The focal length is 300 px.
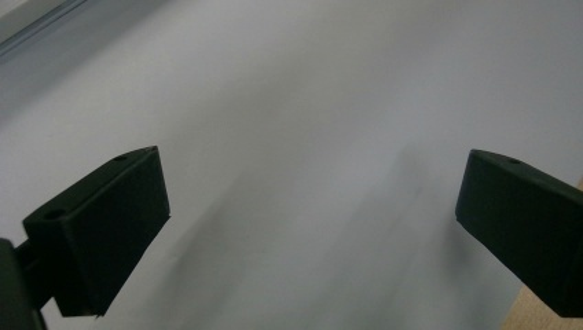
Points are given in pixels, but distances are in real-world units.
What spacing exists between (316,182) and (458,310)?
0.07 metres

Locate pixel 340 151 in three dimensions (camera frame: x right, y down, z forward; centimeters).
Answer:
(2.1, -0.6, 12.7)

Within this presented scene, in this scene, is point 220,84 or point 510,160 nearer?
point 510,160

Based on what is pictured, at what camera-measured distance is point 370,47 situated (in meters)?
0.15

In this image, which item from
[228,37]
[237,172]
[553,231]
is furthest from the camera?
[228,37]

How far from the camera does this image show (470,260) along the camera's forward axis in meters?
0.11

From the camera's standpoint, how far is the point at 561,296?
0.06 metres

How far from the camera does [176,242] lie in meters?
0.12

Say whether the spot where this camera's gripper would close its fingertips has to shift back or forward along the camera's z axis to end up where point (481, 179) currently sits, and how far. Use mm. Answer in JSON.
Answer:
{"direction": "back", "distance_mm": 29}

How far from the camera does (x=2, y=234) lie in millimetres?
119

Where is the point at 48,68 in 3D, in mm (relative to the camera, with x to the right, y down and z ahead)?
(-125, -50, 152)

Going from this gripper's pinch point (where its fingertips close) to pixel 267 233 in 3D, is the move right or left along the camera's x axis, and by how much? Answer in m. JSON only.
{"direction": "left", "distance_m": 0.019}

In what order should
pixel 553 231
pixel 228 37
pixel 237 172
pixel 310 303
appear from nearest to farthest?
pixel 553 231 → pixel 310 303 → pixel 237 172 → pixel 228 37

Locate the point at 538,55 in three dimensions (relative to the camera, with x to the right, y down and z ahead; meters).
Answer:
(0.119, -0.053, 0.143)

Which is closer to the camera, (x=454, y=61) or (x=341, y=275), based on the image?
(x=341, y=275)

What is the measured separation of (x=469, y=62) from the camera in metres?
0.14

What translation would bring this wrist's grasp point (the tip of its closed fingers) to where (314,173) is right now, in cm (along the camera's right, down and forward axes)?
(-0.1, 0.2, 1.2)

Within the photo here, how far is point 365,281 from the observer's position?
0.11 m

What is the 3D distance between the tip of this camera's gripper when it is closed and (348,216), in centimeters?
2.2

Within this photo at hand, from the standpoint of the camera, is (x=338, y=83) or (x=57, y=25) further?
(x=57, y=25)

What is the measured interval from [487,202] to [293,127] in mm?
79

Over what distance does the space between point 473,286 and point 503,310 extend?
0.01 m

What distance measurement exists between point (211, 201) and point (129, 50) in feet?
0.32

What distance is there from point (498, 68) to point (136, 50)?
180 mm

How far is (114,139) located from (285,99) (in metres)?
0.08

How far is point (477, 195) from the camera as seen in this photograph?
0.276 ft

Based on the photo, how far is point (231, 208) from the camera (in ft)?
0.39
